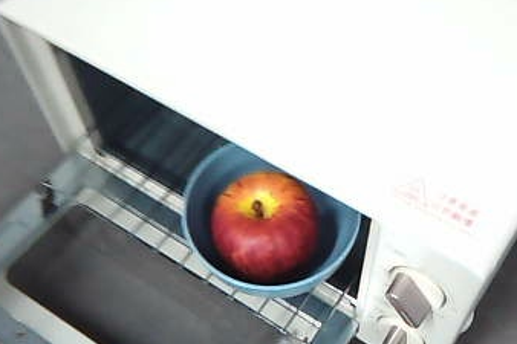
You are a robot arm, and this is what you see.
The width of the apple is 70 mm.
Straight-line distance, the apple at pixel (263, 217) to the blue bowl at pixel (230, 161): 51 mm.
